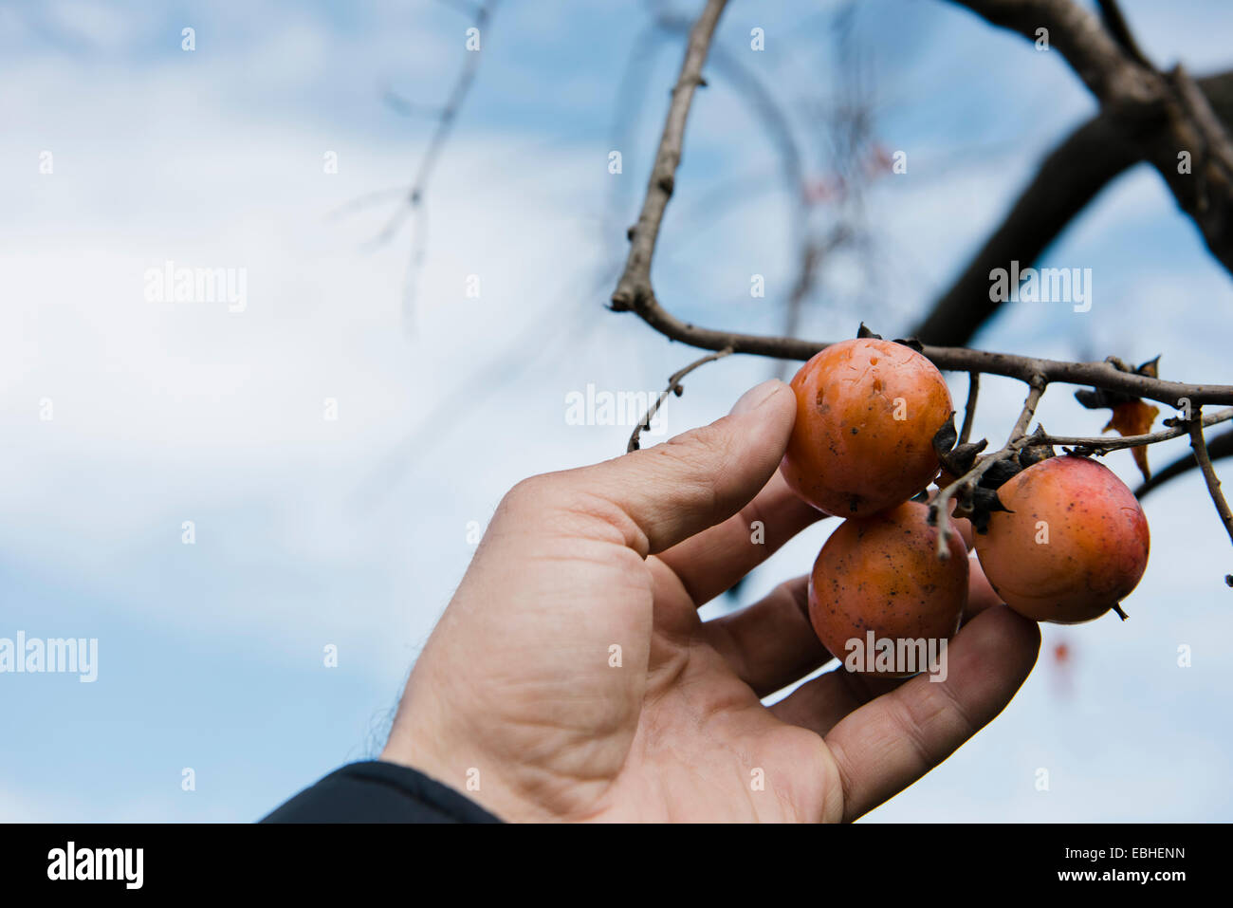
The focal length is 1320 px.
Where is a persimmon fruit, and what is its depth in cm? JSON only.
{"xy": [864, 427], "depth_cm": 34.0}
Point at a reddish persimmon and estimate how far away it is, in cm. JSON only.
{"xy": [1064, 541], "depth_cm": 32.3}
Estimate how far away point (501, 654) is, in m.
0.34
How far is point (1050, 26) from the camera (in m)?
0.43
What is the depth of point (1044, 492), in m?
0.33
